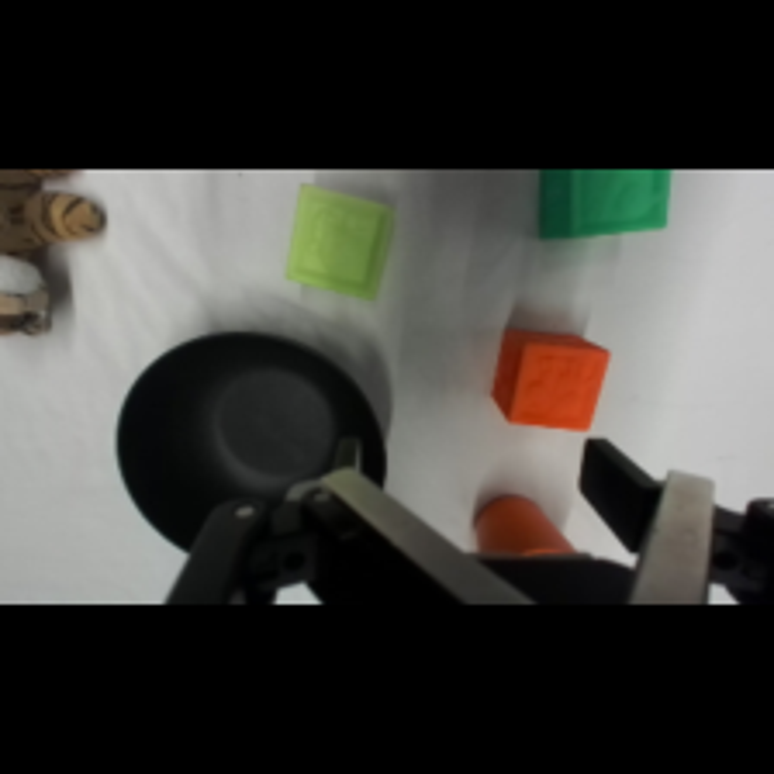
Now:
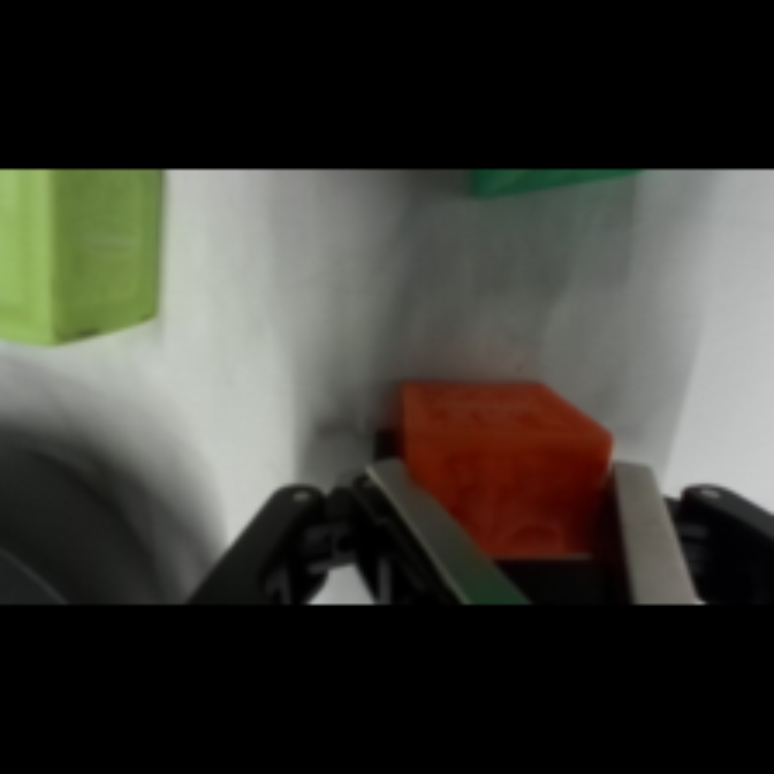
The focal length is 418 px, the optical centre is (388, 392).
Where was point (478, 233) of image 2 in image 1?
[536, 257]
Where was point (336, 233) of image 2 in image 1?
[469, 254]
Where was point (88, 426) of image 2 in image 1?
[332, 344]
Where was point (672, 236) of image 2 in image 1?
[628, 263]
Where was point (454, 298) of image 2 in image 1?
[521, 288]
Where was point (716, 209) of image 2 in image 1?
[651, 251]
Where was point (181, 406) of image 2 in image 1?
[380, 335]
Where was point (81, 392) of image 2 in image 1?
[332, 326]
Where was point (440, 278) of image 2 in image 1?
[516, 278]
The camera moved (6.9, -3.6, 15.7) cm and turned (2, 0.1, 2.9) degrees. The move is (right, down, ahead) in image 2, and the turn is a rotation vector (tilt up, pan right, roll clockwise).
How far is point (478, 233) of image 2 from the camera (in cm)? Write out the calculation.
Same point in image 1: (536, 257)
Lens distortion: small
With the camera's turn undone = (536, 257) rotated by (-2, -0.1, -2.9) degrees = (527, 266)
Parallax in x = 527 − 478 = 49 px
Pixels from centre = 527 − 388 = 139 px
Depth = (focal length × move right − pixels from centre × move ahead) / parallax = (418 × 6.9 − 139 × 15.7) / 49 = (2884.2 − 2182.3) / 49 = 701.9 / 49 = 14.3 cm
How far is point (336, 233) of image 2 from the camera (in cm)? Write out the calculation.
Same point in image 1: (469, 254)
Lens distortion: small
With the camera's turn undone = (469, 254) rotated by (-2, -0.1, -2.9) degrees = (461, 266)
Parallax in x = 461 − 336 = 125 px
Pixels from centre = 461 − 388 = 73 px
Depth = (focal length × move right − pixels from centre × move ahead) / parallax = (418 × 6.9 − 73 × 15.7) / 125 = (2884.2 − 1146.1) / 125 = 1738.1 / 125 = 13.9 cm
